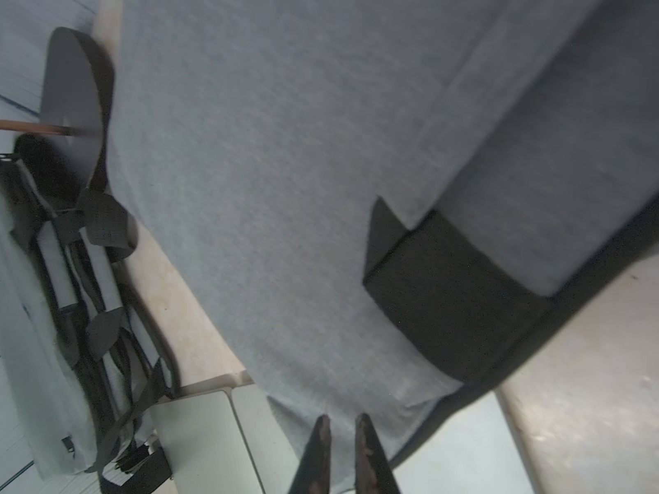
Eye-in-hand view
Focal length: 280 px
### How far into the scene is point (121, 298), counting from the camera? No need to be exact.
345 mm

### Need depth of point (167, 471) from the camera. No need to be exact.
354 mm

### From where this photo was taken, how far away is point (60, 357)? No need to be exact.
335 mm

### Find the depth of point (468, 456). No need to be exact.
124 mm

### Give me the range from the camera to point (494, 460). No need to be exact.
116 mm

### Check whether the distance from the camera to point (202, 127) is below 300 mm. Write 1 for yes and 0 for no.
1

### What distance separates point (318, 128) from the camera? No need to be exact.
112 mm

